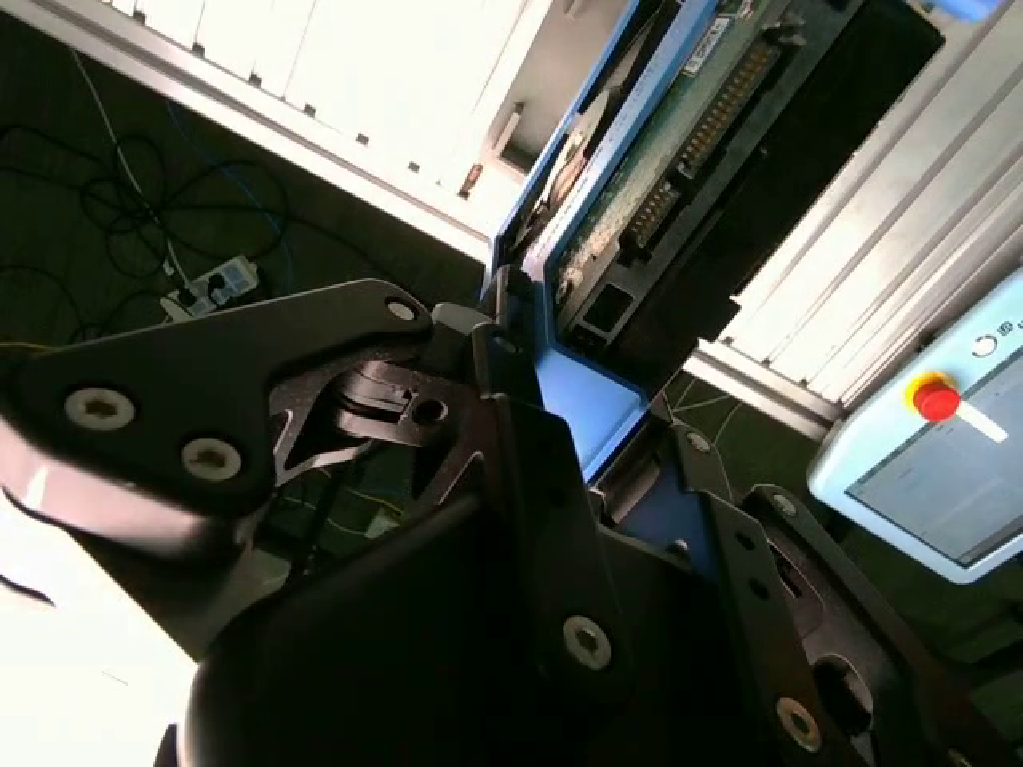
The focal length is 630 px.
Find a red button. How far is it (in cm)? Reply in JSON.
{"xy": [935, 400], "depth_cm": 46.8}
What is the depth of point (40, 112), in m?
1.243
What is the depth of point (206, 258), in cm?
138.0
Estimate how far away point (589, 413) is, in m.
0.133
